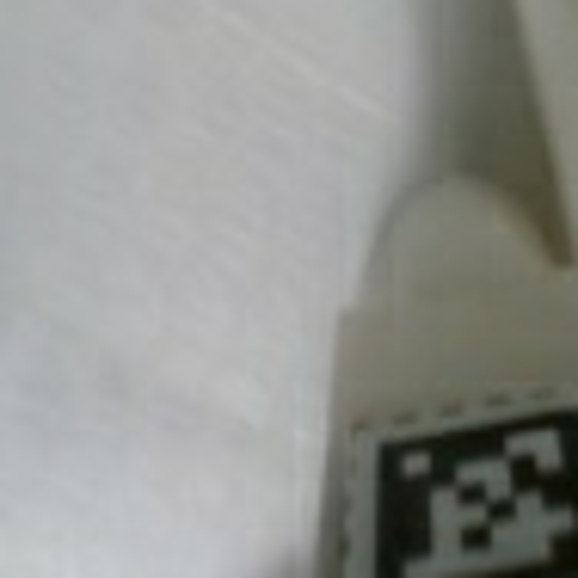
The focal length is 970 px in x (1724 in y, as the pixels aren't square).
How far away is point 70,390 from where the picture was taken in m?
0.154

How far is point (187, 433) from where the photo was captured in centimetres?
15.4

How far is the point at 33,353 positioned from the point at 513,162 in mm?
73

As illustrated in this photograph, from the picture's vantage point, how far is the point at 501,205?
13.9cm

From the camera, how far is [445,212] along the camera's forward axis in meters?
0.140

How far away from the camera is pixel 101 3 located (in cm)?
14.3

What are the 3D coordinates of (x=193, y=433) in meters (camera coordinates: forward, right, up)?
(0.154, -0.014, -0.013)

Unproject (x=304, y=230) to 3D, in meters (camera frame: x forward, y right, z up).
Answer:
(0.146, 0.002, 0.005)

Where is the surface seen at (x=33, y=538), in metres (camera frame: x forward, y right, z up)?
(0.159, -0.039, -0.022)

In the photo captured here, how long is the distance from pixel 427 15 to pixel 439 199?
1.5 centimetres

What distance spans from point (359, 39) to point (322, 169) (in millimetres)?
12

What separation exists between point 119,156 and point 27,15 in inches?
0.62

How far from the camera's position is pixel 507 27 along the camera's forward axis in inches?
5.41

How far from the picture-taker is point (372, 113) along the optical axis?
0.466ft

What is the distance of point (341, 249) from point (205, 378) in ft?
0.078

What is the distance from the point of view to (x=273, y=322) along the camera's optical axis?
0.489 ft

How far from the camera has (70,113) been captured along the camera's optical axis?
0.481 ft

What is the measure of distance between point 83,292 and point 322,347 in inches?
1.39
